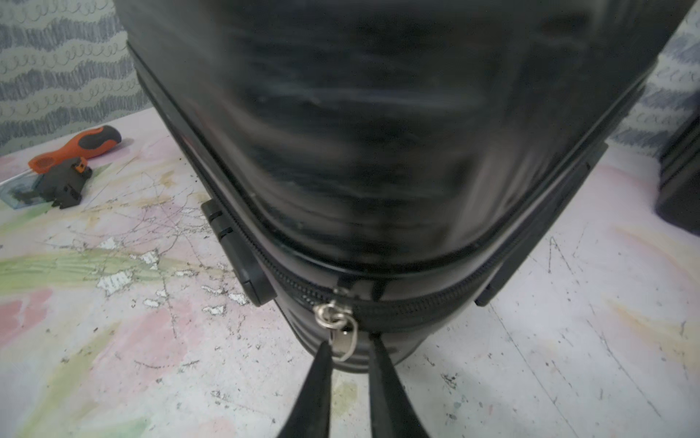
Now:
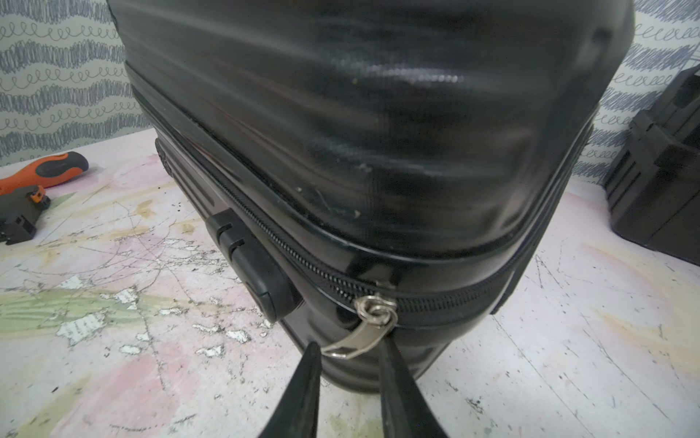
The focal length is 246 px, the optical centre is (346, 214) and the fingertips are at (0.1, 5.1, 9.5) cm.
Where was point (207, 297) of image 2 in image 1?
[215, 262]
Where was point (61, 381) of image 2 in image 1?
[99, 323]
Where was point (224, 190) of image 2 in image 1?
[205, 182]
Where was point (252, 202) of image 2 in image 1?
[225, 198]
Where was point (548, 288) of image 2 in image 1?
[556, 273]
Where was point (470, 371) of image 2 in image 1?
[450, 349]
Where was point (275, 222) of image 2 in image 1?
[242, 220]
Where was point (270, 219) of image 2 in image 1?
[239, 217]
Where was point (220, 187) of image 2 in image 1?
[202, 179]
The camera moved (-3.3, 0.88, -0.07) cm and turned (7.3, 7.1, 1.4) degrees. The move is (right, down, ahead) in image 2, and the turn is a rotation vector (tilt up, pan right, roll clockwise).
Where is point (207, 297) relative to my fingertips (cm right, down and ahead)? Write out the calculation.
Same point in image 1: (215, 262)
Lens distortion: small
Without the rotation = (215, 262) rotated by (-7.3, -7.1, -1.4) degrees = (169, 305)
Shift in x = 169 − 207 = -38 px
Pixels from centre = 169 − 346 = -177 px
Depth = (focal length × move right − pixels from centre × move ahead) / shift = (246 × (-3.3) − (-177) × (-0.07)) / (-38) = (-811.8 − 12.39) / (-38) = -824.19 / (-38) = 21.7 cm
Right of the camera ≈ -12.3 cm
Down from the camera ≈ 6.9 cm
Offset = (right, down, depth) − fingertips = (-12.3, 6.9, 21.7) − (0.1, 5.1, 9.5) = (-12.4, 1.8, 12.2) cm
Between the fingers? no
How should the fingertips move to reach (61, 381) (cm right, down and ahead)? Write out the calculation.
Same point in image 1: (99, 323)
Lens distortion: small
Without the rotation = (99, 323) rotated by (-7.3, -7.1, -1.4) degrees = (8, 393)
Shift in x = 8 − 61 = -53 px
Pixels from centre = 8 − 346 = -338 px
Depth = (focal length × move right − pixels from centre × move ahead) / shift = (246 × (-3.3) − (-338) × (-0.07)) / (-53) = (-811.8 − 23.66) / (-53) = -835.46 / (-53) = 15.8 cm
Right of the camera ≈ -18.4 cm
Down from the camera ≈ 10.1 cm
Offset = (right, down, depth) − fingertips = (-18.4, 10.1, 15.8) − (0.1, 5.1, 9.5) = (-18.5, 5.0, 6.3) cm
Between the fingers? no
